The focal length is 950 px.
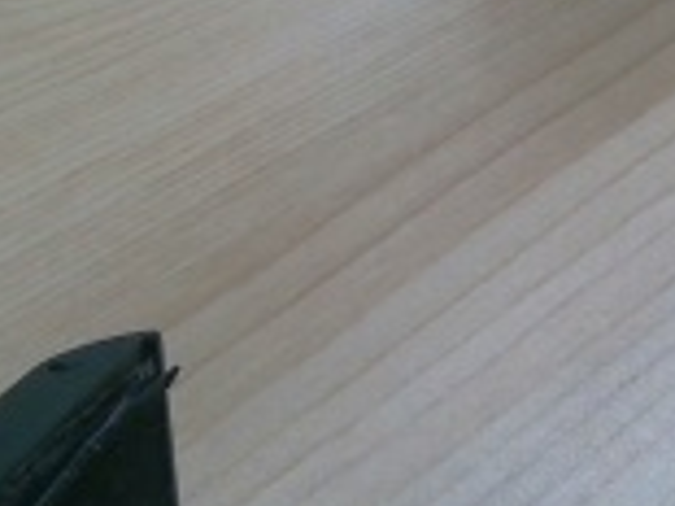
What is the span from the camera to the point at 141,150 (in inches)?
8.15

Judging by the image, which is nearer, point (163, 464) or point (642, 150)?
point (163, 464)

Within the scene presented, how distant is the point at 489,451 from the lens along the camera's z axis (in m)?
0.16

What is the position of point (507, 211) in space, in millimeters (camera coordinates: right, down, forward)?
(34, -8, 186)

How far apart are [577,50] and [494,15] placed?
0.83 inches

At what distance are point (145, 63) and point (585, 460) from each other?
131 millimetres

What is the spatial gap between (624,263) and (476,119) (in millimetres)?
46

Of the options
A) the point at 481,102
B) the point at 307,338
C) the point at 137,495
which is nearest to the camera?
the point at 137,495

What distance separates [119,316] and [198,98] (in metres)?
0.05

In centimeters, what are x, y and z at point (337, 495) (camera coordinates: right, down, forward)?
(0.0, 4.1, 15.9)

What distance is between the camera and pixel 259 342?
178mm

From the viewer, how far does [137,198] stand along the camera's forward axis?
7.87 inches

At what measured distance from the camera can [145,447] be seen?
93 mm

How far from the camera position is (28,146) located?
211 mm

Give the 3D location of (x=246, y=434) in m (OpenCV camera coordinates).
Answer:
(-0.016, 0.032, 0.168)

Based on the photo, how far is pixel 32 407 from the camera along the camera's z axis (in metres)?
0.08

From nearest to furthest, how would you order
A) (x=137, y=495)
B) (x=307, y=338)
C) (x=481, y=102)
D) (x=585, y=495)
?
(x=137, y=495)
(x=585, y=495)
(x=307, y=338)
(x=481, y=102)

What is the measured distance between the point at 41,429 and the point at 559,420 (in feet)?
0.34

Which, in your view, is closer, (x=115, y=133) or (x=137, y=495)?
(x=137, y=495)

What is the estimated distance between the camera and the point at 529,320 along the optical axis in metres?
0.17

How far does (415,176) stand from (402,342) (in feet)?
0.12

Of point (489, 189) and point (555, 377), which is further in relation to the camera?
point (489, 189)

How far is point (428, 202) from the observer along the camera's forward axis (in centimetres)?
19.0
